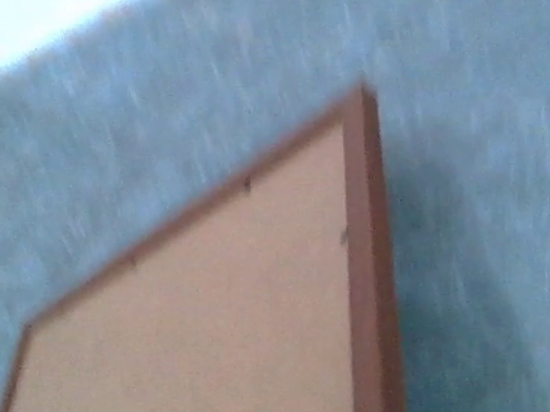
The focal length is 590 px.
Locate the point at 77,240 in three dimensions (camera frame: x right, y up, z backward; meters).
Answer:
(-0.196, -0.035, -0.590)

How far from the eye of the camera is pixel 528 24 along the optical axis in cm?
36.2

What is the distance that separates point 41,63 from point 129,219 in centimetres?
26.6

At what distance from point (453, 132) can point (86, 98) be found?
16.01 inches

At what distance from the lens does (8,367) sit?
0.62 m

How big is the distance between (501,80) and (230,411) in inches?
10.10

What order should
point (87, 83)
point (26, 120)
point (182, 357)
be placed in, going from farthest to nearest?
1. point (26, 120)
2. point (87, 83)
3. point (182, 357)

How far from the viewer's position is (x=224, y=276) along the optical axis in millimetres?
361

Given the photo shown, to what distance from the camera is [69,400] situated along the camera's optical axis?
0.45 metres

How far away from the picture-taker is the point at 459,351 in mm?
344

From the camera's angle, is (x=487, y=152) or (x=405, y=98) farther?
(x=405, y=98)

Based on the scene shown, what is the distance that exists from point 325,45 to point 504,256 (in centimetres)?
21.3

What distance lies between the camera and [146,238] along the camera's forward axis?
46.0 cm

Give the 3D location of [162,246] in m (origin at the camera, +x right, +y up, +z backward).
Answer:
(-0.083, -0.030, -0.439)

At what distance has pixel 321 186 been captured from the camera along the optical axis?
328mm

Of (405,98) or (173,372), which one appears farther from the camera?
(405,98)

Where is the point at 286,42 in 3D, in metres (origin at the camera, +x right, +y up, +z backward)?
(0.010, 0.130, -0.477)

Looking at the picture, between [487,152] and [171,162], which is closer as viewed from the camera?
[487,152]

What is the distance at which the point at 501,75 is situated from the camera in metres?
0.36

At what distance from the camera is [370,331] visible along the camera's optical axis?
24.4cm

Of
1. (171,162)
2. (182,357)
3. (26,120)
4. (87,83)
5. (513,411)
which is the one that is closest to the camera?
(513,411)

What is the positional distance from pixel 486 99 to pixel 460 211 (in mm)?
73

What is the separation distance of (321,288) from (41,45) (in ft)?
1.83
